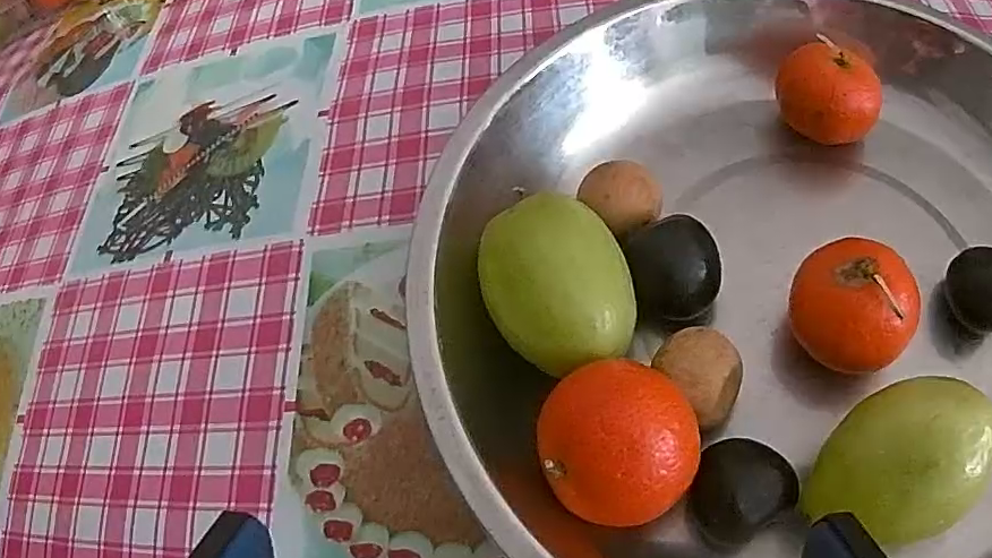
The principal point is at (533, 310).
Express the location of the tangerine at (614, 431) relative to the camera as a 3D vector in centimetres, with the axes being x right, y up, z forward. (1.8, -2.2, 15.0)
